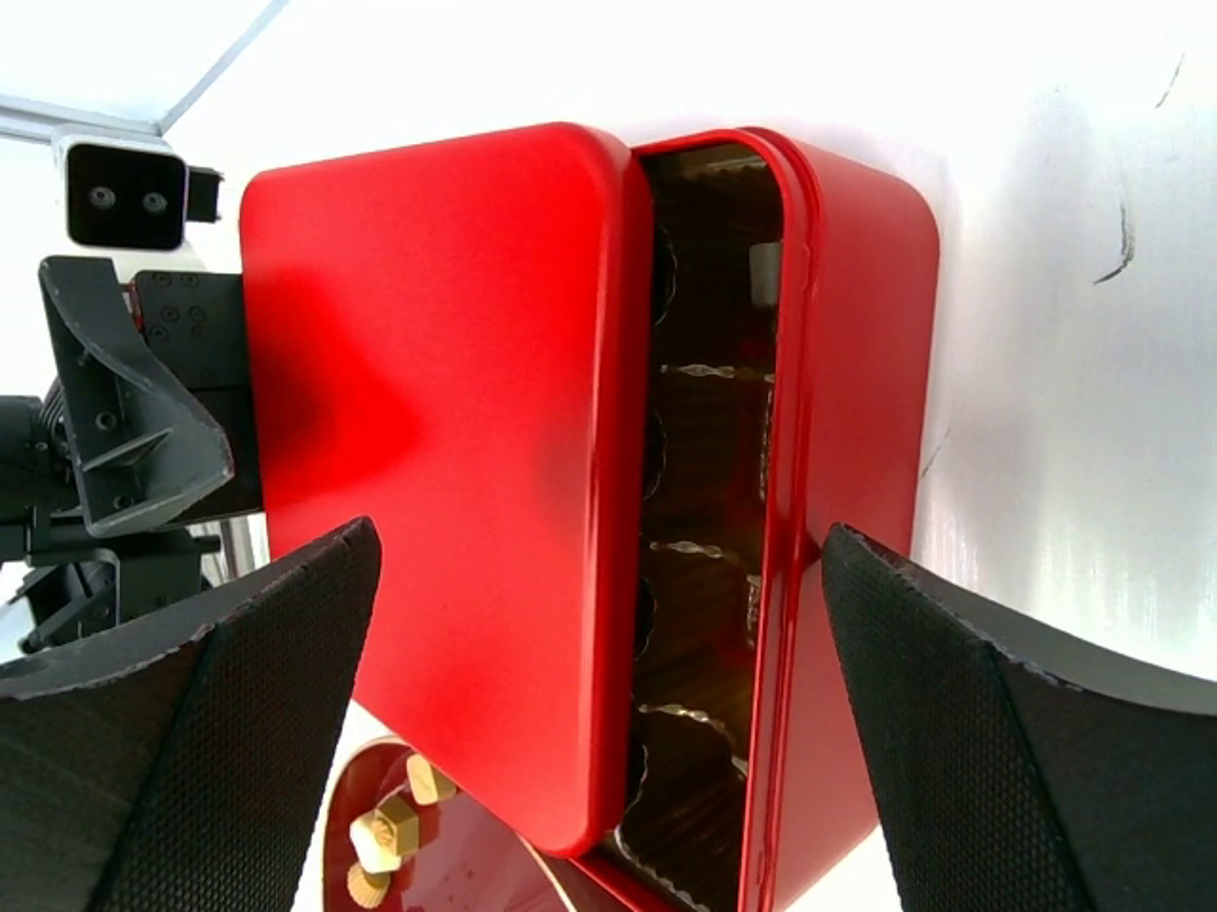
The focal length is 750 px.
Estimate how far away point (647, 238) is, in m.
0.15
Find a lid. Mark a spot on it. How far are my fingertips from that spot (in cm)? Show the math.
Where the fingertips would meet: at (597, 545), depth ~ 14.9 cm
Lid: at (445, 293), depth ~ 18.6 cm
Ahead = object depth - fingertip depth = 18.6 - 14.9 = 3.7 cm
Right of the fingertips ~ -3.9 cm
Down from the fingertips ~ -5.8 cm
Straight-line distance = sqrt(ahead**2 + right**2 + down**2) = sqrt(3.7**2 + (-3.9)**2 + (-5.8)**2) = 7.9 cm
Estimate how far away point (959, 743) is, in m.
0.09
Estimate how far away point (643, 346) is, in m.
0.16
